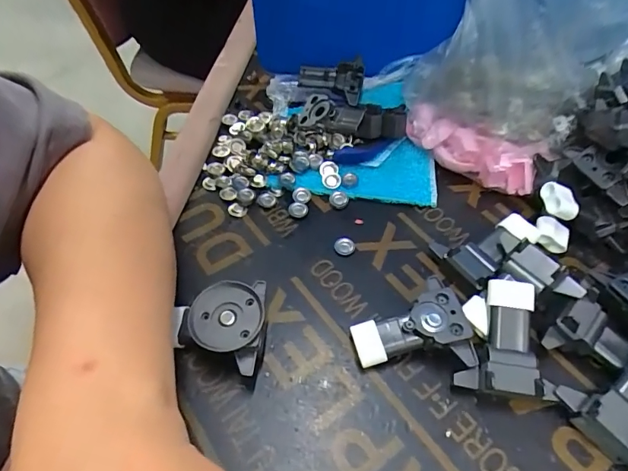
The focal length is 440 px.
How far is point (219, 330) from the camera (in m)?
0.244
